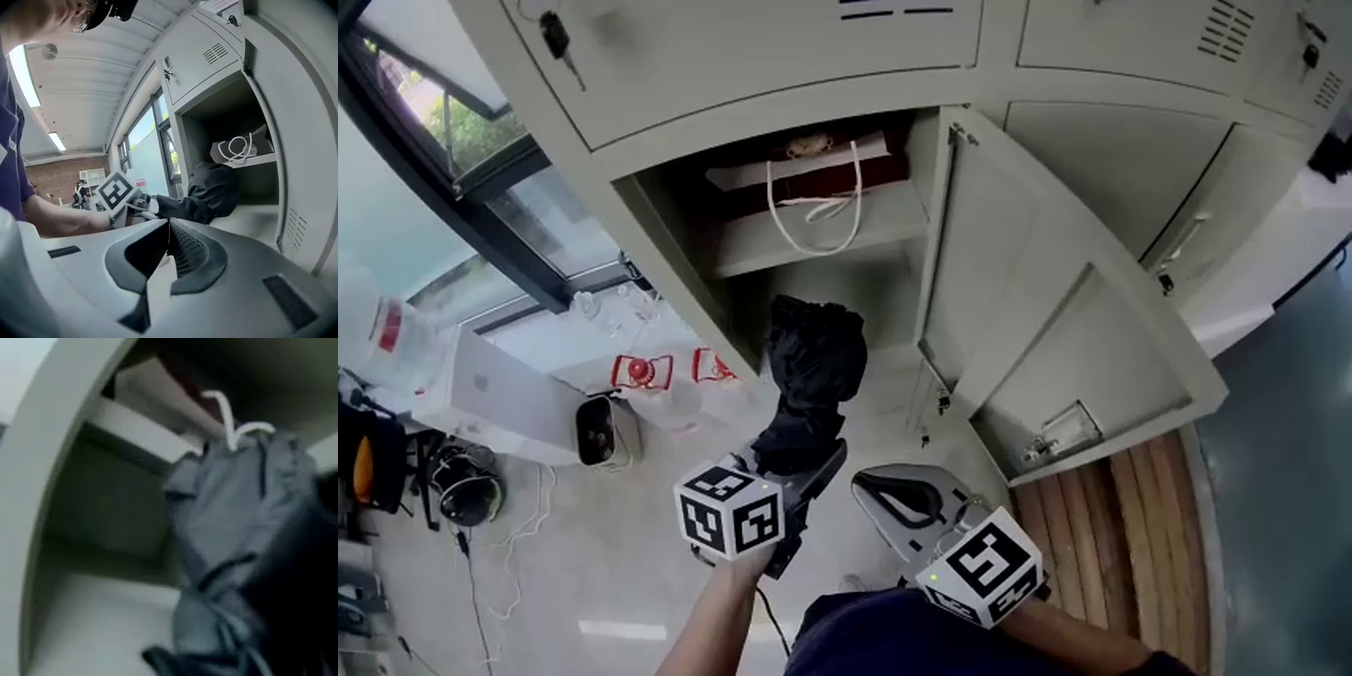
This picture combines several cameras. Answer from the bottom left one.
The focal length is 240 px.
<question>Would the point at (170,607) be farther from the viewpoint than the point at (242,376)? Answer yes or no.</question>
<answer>no</answer>
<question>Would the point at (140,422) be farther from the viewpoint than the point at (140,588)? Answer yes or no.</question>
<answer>no</answer>
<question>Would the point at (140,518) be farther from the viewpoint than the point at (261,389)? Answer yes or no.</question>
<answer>yes</answer>
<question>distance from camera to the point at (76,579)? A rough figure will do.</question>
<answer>roughly 369 mm</answer>
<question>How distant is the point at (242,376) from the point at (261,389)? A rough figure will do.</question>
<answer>roughly 44 mm</answer>
